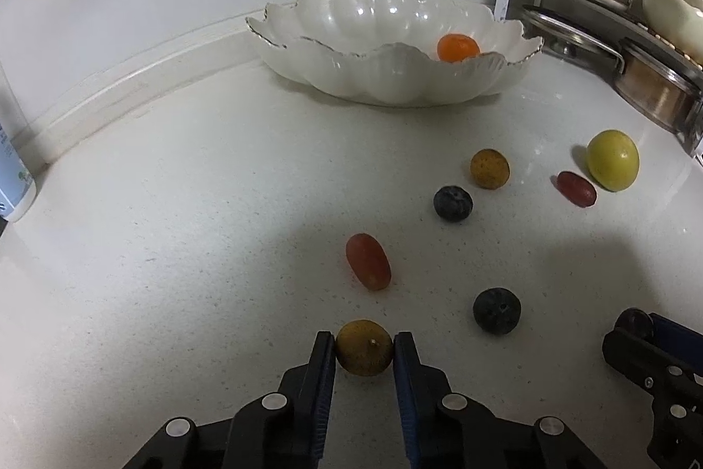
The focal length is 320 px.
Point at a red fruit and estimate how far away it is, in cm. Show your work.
Position in the image: (365, 256)
Edges: (354, 234), (382, 289)
Size in the image = √((382 - 354)² + (289 - 234)²) = 62 px
Physical size ≈ 2.9 cm
Distance = focal length × physical size / size in the image = 320 × 2.9 / 62 = 15.0 cm
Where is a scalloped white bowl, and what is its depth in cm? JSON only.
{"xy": [354, 45], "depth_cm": 32.2}
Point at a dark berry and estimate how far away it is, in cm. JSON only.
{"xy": [497, 309], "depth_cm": 13.4}
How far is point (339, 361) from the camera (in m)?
0.116
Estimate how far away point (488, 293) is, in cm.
14.0
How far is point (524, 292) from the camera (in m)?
0.152
